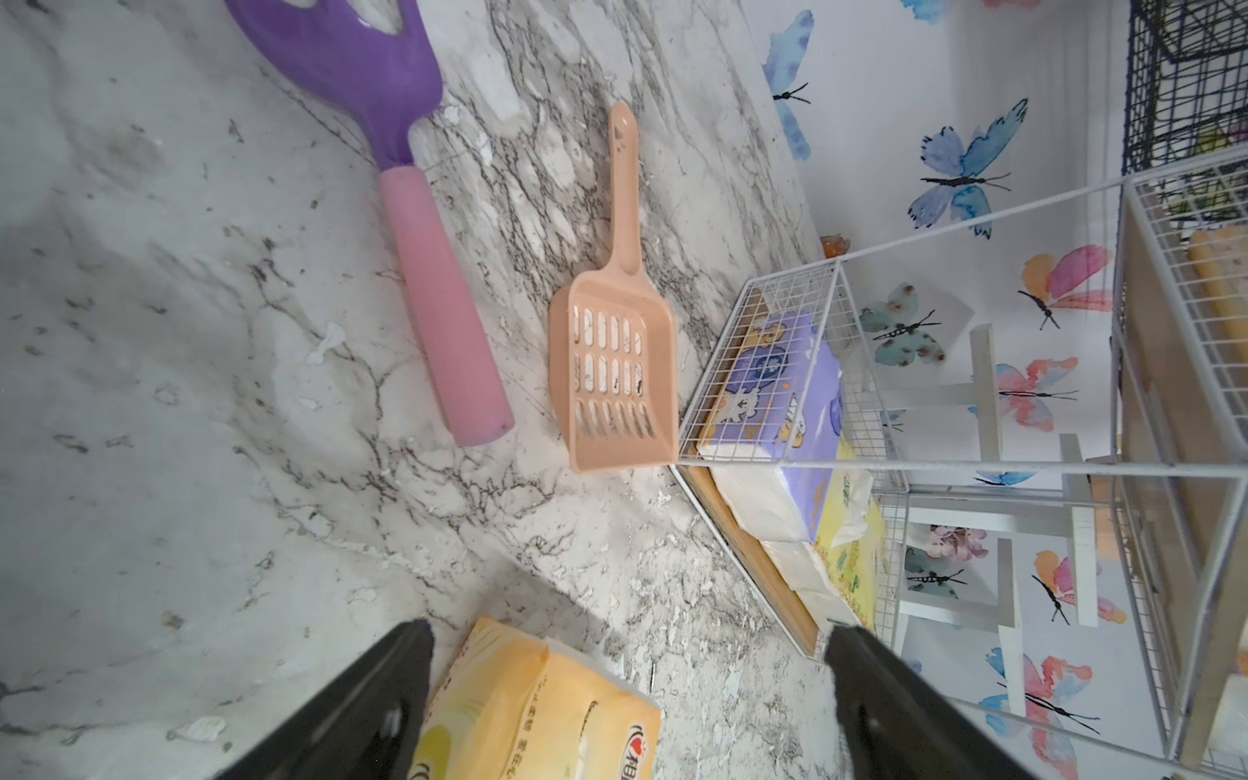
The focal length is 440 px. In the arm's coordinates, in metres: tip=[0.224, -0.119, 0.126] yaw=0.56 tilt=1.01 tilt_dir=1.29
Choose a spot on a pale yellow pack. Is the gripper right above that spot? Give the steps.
Pale yellow pack: pixel (848, 539)
Where the gripper would land: (401, 565)
Gap right in the picture: about 0.312 m
Gap up in the picture: about -0.021 m (as if seen from straight overhead; perspective puts the point's pixel above the landing spot)
Picture right, in the arm's axes = (cos(yaw), sin(yaw)) = (cos(0.56), sin(0.56)) = (0.847, 0.531)
Picture up, in the arm's axes = (-sin(yaw), cos(yaw)) = (-0.531, 0.847)
Move = gap right * picture right + gap up * picture up = 0.312 * (0.847, 0.531) + (-0.021) * (-0.531, 0.847) = (0.275, 0.148) m
New position = tip + move = (0.224, -0.119) + (0.275, 0.148) = (0.499, 0.029) m
Distance to move = sqrt(0.275^2 + 0.148^2) = 0.312 m
Lined up (within 0.02 m)? 0.312 >= 0.02, so no
